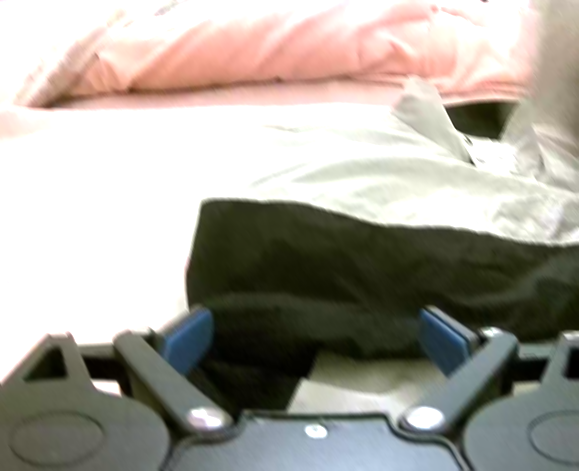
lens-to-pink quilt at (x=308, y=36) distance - 19.6 inches
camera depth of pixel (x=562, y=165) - 13.3 inches
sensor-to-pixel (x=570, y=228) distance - 10.3 inches
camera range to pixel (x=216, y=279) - 8.5 inches
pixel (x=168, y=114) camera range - 17.1 inches
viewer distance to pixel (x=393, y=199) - 10.9 inches
